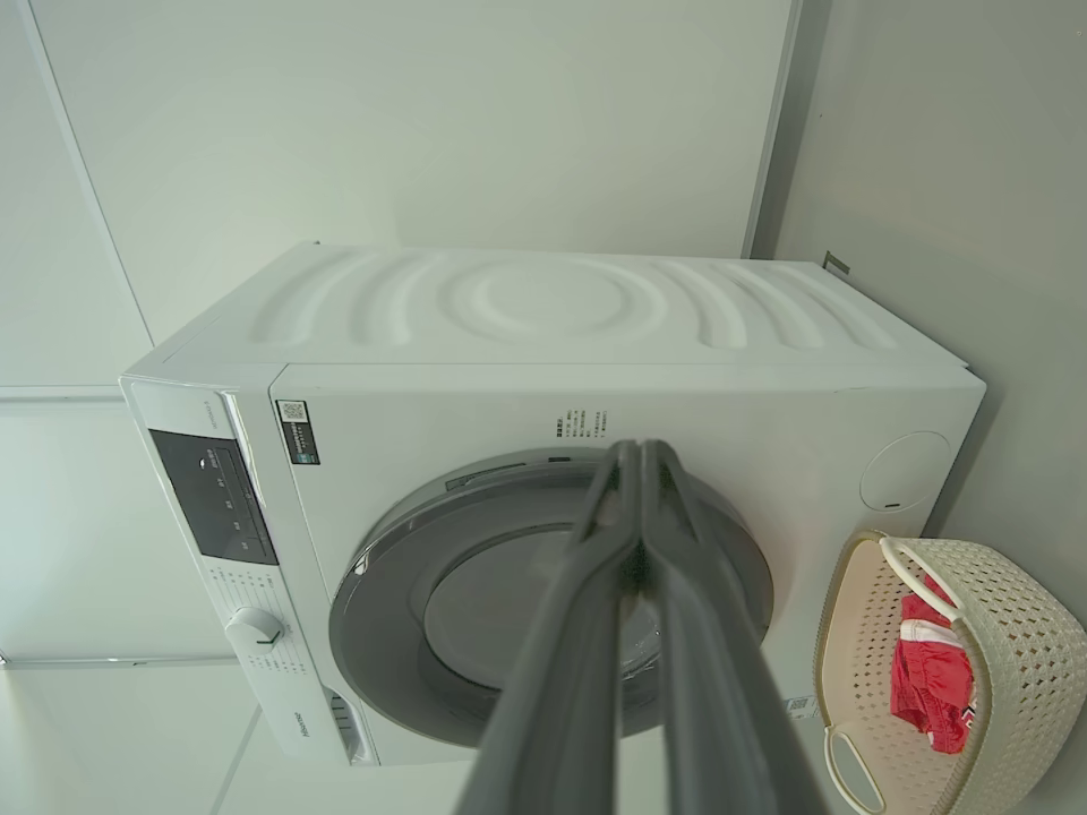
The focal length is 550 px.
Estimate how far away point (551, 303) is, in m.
0.633
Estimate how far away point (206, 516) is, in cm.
52.7
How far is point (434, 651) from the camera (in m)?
0.631
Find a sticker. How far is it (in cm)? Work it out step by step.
Pixel: (300, 443)
Edges: (290, 400), (306, 464)
Span in the image = sqrt((306 - 290)^2 + (464 - 400)^2) = 66 px
Real span: about 5.9 cm
Distance from the camera = focal length * real span / span in the image = 550 * 5.9 / 66 = 49.2 cm
